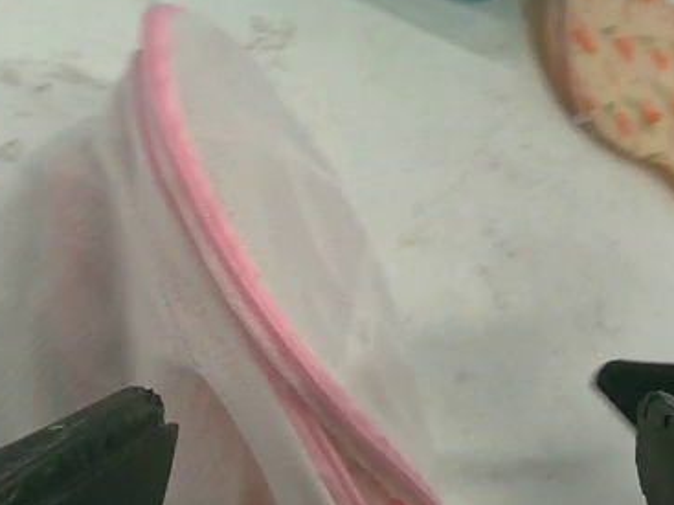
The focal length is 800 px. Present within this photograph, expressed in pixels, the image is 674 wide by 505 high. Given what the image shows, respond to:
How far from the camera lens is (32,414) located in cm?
25.2

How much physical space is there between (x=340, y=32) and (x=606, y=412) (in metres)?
0.293

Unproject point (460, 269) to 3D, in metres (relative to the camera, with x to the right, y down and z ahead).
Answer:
(0.072, 0.010, 0.458)

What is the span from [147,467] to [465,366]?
31.8 cm

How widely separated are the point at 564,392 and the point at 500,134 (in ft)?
0.566

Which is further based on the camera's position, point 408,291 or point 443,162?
point 443,162

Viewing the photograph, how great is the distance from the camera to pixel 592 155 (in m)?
0.587

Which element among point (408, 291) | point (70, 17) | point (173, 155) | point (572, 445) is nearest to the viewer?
point (173, 155)

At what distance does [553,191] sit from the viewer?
0.543 m

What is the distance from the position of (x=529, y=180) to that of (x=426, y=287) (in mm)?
137

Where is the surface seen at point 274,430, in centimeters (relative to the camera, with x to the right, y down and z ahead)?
(-1.5, 4.3, 19.2)

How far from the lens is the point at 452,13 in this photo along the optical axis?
526 millimetres

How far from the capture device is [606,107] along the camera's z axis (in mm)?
580

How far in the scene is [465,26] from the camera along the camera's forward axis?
1.744 ft

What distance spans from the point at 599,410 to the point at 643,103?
0.257 metres

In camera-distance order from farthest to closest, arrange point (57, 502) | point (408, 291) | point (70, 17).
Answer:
point (408, 291)
point (70, 17)
point (57, 502)

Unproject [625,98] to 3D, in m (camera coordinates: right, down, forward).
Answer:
(0.222, -0.118, 0.599)

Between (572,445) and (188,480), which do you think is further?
(572,445)

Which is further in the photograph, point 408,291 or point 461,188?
point 461,188

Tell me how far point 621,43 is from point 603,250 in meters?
0.176

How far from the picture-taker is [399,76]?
474mm

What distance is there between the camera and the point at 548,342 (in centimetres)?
49.0

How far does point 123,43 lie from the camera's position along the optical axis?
0.364m
